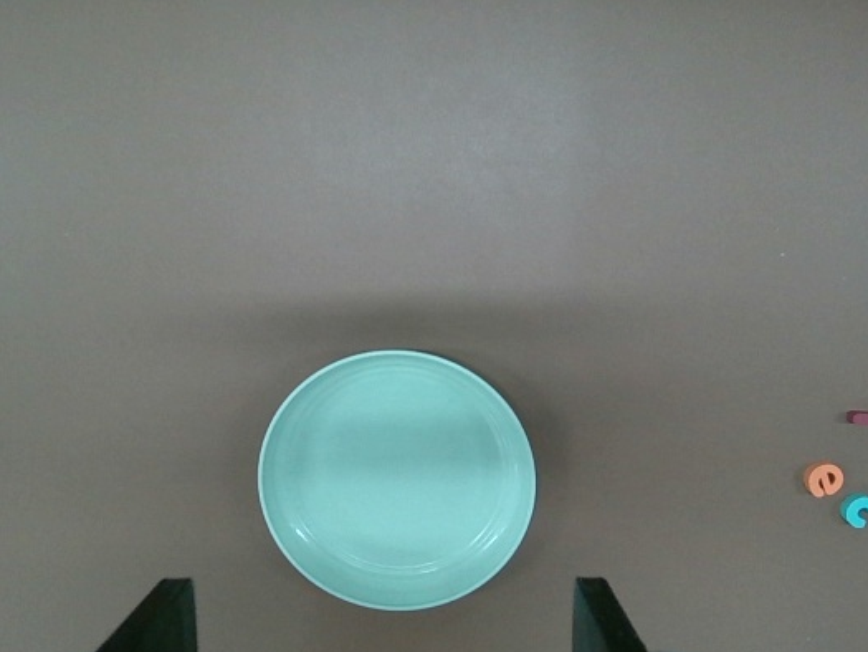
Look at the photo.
What distance is the green plate from the camera at? Use cm. Format: JSON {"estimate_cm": 47.2}
Would you mind estimating how wide the green plate is? Use cm. Format: JSON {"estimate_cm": 19.6}
